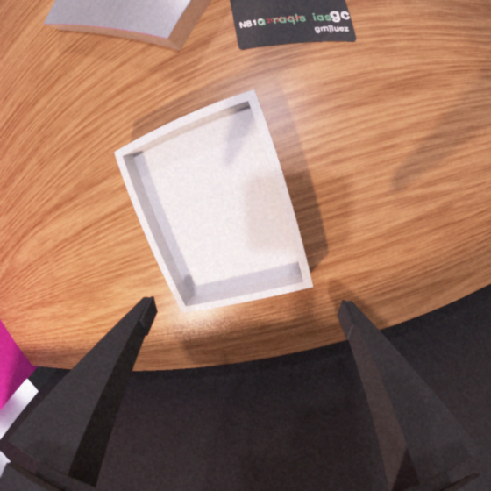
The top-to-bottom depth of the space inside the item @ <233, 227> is 15 millimeters.
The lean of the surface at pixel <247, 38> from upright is 90 deg.
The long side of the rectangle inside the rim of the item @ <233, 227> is 128 millimeters.
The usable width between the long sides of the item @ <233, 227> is 97 millimeters.
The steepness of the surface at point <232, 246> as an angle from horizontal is 0 deg.
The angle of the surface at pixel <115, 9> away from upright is 90 deg.
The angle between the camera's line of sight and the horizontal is 67 deg.
